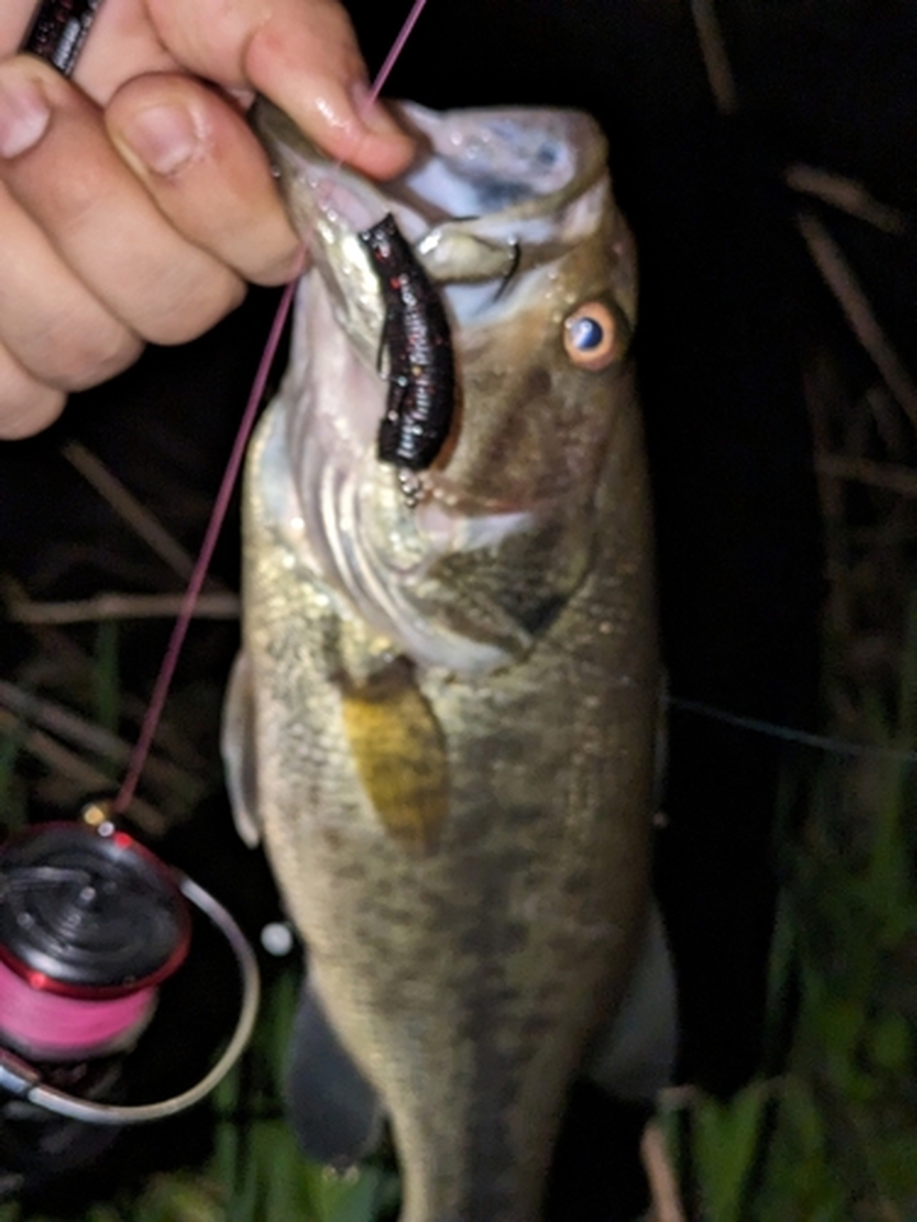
What's the range from the camera to the black fishing lure at column 412, row 353? about 11.7 inches
Edge to edge, how wide is the black fishing lure at column 412, row 353? about 0.4 inches
how long the black fishing lure at column 412, row 353 is? about 1.7 inches
